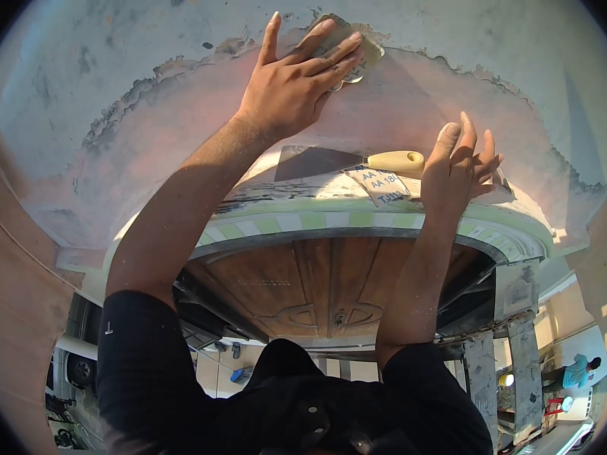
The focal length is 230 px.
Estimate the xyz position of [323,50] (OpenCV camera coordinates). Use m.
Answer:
(0.023, -0.214, 0.220)

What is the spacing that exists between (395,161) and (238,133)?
0.663ft

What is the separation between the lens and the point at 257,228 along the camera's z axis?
0.52 m

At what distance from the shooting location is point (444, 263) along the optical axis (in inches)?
10.33

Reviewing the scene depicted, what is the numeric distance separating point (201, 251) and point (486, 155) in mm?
673

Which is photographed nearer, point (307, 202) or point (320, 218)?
point (307, 202)

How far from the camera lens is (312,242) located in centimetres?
75.8

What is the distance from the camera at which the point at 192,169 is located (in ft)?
0.76

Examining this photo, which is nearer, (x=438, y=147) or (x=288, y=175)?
(x=438, y=147)

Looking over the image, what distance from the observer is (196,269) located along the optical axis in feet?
3.20

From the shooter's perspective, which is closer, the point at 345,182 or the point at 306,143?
the point at 345,182

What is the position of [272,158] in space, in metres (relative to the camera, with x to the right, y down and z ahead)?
(-0.046, -0.102, 0.334)

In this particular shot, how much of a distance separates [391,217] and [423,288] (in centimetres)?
22.4

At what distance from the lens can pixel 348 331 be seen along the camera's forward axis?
212.2cm

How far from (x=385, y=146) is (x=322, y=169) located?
117 mm

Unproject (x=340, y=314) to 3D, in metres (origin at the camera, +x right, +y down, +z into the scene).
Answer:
(0.250, 0.601, 1.508)

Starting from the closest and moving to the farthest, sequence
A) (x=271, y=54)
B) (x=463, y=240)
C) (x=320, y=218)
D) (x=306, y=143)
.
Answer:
(x=271, y=54)
(x=306, y=143)
(x=320, y=218)
(x=463, y=240)

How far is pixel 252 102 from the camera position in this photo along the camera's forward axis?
237mm

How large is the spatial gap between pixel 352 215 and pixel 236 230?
265mm

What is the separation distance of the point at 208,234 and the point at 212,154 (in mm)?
355

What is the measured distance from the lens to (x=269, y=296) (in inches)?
47.86

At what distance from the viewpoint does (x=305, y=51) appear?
0.21 metres

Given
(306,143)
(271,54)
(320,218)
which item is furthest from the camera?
(320,218)
